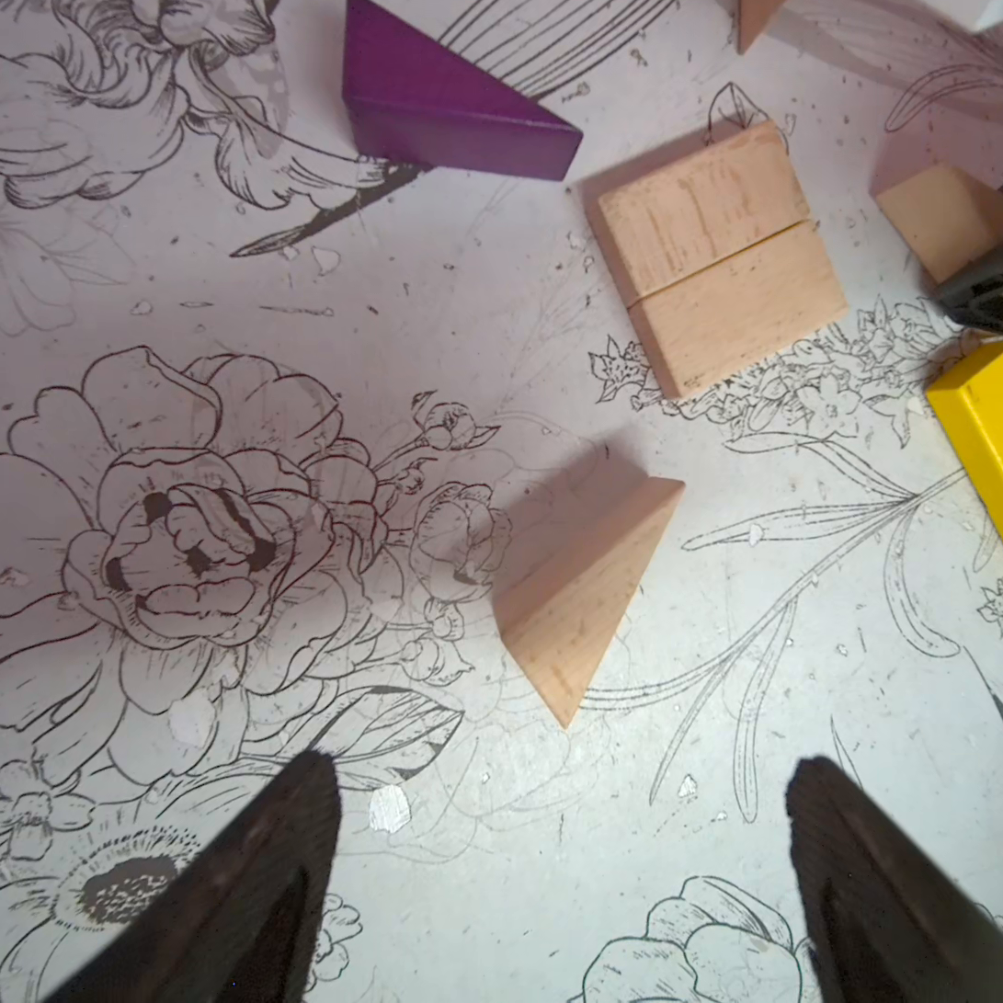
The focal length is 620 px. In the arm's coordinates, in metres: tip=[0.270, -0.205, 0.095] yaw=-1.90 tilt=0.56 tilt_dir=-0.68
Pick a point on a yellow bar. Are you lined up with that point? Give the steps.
Yellow bar: pixel (998, 411)
Where the gripper would land: (520, 676)
Offset right in the picture ≈ 0.154 m
Offset up in the picture ≈ 0.064 m
Picture right, in the arm's axes = (cos(yaw), sin(yaw)) = (cos(-1.90), sin(-1.90)) = (-0.323, -0.946)
Picture up, in the arm's axes = (-sin(yaw), cos(yaw)) = (0.946, -0.323)
Move = offset right · picture right + offset up · picture up = 0.154 · (-0.323, -0.946) + 0.064 · (0.946, -0.323) = (0.011, -0.166) m
New position = tip + move = (0.270, -0.205) + (0.011, -0.166) = (0.281, -0.371) m
Length of the move = √(0.011² + (-0.166)²) = 0.166 m
Lined up (within 0.02 m)? 0.166 ≥ 0.02, so no
